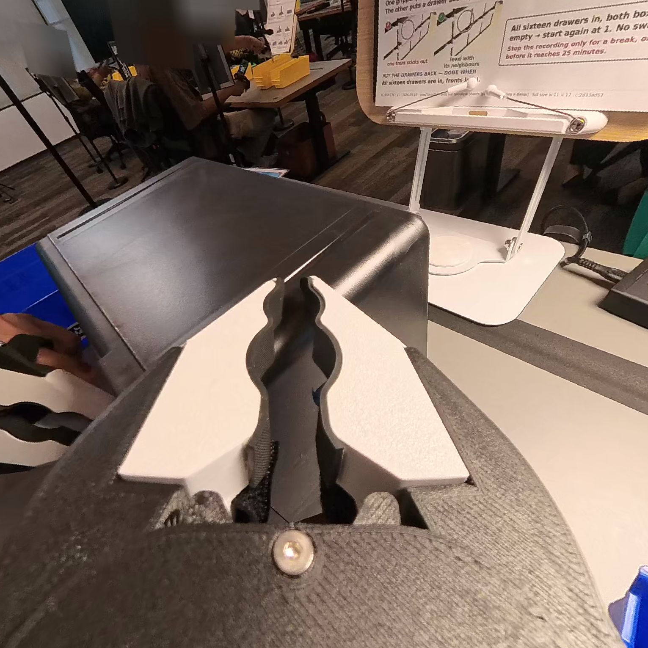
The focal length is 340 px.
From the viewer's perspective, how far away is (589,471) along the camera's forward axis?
280mm

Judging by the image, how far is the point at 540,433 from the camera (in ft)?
0.997

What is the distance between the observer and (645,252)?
4.634ft

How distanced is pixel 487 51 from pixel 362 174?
2.369m

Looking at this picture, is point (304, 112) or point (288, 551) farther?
point (304, 112)

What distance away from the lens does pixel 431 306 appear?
418 mm

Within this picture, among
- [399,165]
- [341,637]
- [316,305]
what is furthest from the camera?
[399,165]

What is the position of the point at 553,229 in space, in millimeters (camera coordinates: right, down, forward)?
(281, -119, 449)

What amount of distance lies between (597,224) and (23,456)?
211.6 centimetres

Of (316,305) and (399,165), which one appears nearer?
(316,305)

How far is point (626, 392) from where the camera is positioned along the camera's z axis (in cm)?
31.4

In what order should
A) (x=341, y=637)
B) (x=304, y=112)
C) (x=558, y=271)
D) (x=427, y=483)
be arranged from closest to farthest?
1. (x=341, y=637)
2. (x=427, y=483)
3. (x=558, y=271)
4. (x=304, y=112)

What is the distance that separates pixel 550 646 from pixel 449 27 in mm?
455

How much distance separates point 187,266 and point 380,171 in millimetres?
2601

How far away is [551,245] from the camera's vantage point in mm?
439

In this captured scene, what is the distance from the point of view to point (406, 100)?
1.332 feet

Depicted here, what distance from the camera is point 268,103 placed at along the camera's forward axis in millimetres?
2096

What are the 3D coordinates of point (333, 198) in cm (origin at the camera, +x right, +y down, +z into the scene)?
(0.4, -7.7, 20.6)

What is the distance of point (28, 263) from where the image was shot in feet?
1.774

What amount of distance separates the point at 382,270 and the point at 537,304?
30.3cm

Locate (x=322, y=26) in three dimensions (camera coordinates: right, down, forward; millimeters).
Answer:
(-47, -3603, 4054)

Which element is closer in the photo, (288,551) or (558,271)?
(288,551)

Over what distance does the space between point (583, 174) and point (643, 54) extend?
2.102 metres
